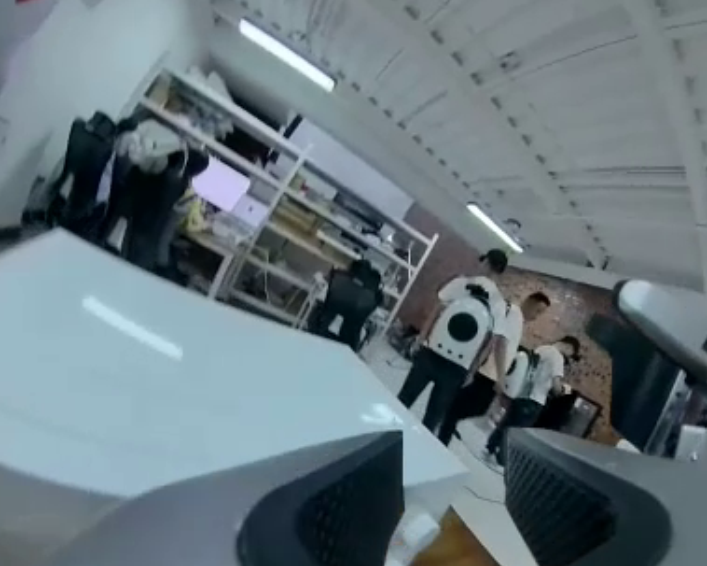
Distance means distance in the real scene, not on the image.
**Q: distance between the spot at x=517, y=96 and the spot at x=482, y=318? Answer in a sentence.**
The spot at x=517, y=96 and the spot at x=482, y=318 are 2.03 m apart.

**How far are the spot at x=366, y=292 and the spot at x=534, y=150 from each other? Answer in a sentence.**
Taking depth into account, the spot at x=366, y=292 and the spot at x=534, y=150 are 2.31 m apart.

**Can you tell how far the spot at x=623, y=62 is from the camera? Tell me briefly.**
The camera depth at the spot at x=623, y=62 is 1.01 m.

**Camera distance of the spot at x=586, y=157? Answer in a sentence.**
From where the picture was taken, the spot at x=586, y=157 is about 1.95 m away.

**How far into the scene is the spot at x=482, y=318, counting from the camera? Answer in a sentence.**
The distance from the camera to the spot at x=482, y=318 is 1.63 m.

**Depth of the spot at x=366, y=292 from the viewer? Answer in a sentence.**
The spot at x=366, y=292 lies at roughly 2.74 m from the camera.

